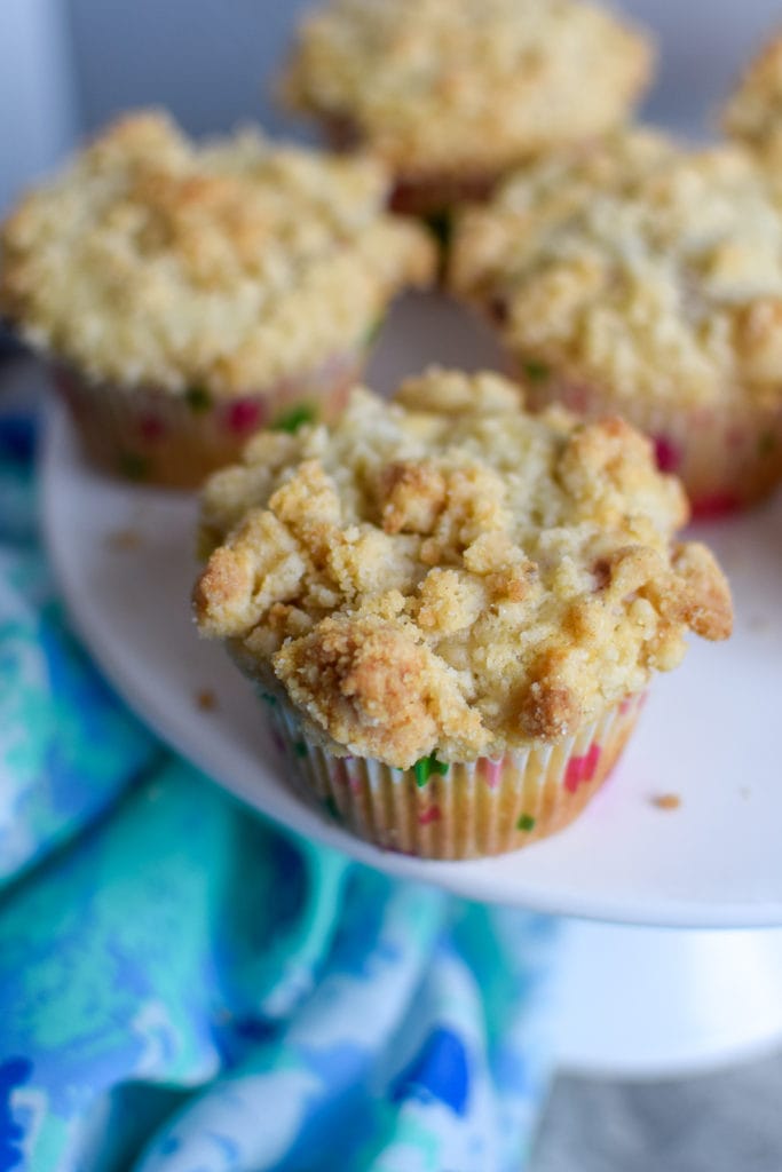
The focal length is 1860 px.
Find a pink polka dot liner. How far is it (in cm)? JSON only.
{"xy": [457, 789], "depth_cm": 29.9}
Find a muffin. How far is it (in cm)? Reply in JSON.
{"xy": [451, 608], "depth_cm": 29.0}
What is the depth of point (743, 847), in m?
0.308
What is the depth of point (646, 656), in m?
0.293
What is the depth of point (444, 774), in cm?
29.6
